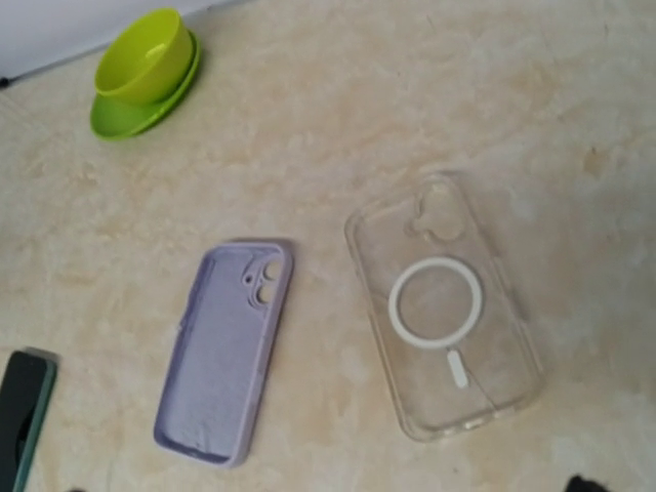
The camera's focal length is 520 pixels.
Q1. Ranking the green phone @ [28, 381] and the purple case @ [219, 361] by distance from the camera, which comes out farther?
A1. green phone

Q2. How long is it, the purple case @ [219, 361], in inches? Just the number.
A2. 5.9

